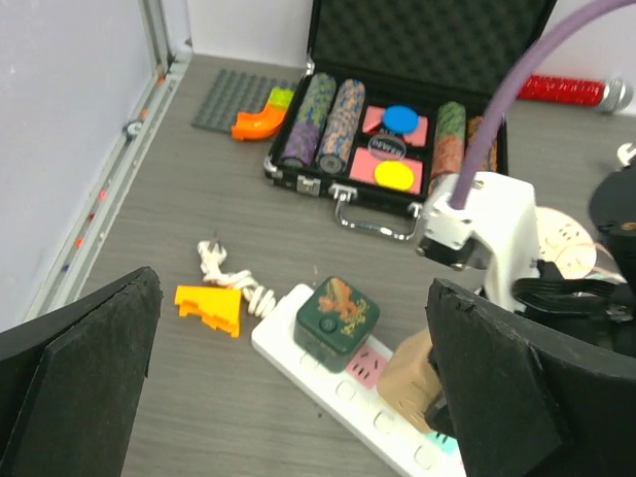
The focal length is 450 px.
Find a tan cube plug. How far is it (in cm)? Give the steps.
Location: (408, 384)
Endpoints: (399, 345), (418, 430)
Size in pixels = √((418 − 399)² + (430 − 345)²) = 87 px
Actual size ≈ 6.9 cm
Distance from the camera = focal length × actual size ÷ size in pixels = 450 × 6.9 ÷ 87 = 35.7 cm
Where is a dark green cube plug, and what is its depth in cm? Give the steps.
Location: (334, 321)
Endpoints: (309, 353), (359, 292)
Size in pixels = √((359 − 309)² + (353 − 292)²) = 79 px
Actual size ≈ 6.9 cm
Distance from the camera = focal length × actual size ÷ size in pixels = 450 × 6.9 ÷ 79 = 39.3 cm
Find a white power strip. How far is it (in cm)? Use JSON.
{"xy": [341, 392], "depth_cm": 39.6}
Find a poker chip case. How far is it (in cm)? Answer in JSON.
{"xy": [417, 44], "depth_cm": 61.4}
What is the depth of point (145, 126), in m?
0.625
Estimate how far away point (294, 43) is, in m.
0.713
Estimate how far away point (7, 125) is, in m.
0.424
